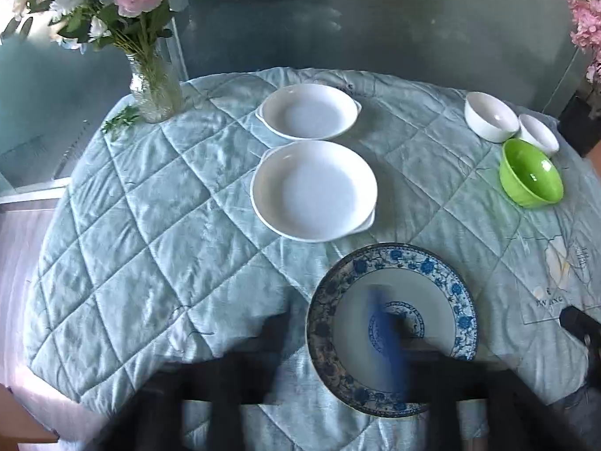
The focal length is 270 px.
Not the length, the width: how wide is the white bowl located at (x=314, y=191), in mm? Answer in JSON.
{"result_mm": 150}
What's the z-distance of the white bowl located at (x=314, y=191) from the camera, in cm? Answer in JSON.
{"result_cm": 33.1}
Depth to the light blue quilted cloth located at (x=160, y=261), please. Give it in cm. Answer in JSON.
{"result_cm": 26.7}
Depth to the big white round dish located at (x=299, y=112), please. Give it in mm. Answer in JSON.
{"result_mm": 408}
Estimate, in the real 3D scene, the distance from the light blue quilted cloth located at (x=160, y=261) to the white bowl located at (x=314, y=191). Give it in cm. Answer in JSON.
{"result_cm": 20.6}
